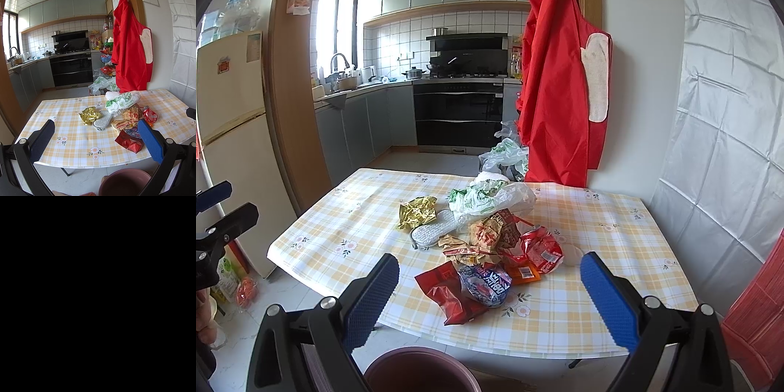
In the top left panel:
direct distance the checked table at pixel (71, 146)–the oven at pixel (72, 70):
190.3 cm.
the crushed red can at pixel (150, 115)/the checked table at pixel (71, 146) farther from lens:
The crushed red can.
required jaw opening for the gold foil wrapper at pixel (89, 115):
11.3 cm.
